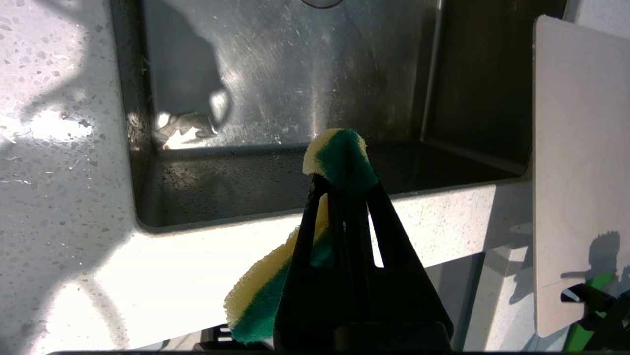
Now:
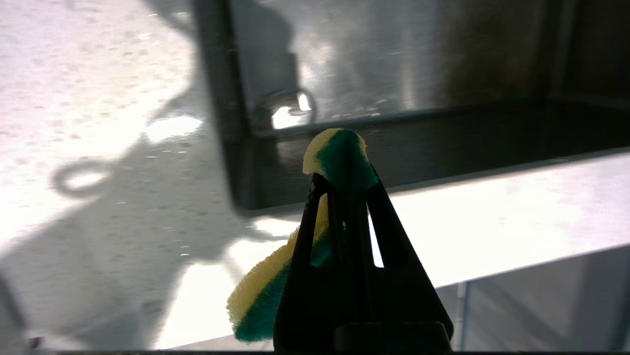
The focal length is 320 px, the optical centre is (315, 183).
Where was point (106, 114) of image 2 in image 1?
[3, 126]
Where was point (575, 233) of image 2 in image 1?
[425, 250]
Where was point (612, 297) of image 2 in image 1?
[457, 300]
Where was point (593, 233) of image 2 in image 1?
[437, 249]
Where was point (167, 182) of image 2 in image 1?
[68, 198]
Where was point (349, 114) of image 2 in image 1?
[254, 140]
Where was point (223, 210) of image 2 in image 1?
[127, 227]
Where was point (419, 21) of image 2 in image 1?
[321, 68]
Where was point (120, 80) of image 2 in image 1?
[26, 95]
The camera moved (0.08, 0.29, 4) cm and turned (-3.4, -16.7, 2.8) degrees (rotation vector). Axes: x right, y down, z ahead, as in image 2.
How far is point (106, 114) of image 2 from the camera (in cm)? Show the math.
In image 1: (3, 126)
Lens distortion: small
Corrected for the turn = (3, 126) rotated by (3.4, 16.7, -2.8) degrees = (144, 130)
Shift in x = 144 − 106 = 38 px
Pixels from centre = 144 − 315 = -171 px
Depth = (focal length × move right − pixels from centre × move ahead) / shift = (320 × 0.08 − (-171) × 4) / 38 = (25.6 − (-684)) / 38 = 709.6 / 38 = 18.7 cm
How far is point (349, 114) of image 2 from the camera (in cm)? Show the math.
In image 1: (254, 140)
Lens distortion: small
Corrected for the turn = (254, 140) rotated by (3.4, 16.7, -2.8) degrees = (345, 122)
Shift in y = 122 − 114 = 8 px, too small to triangulate
Depth ≈ 42.5 cm
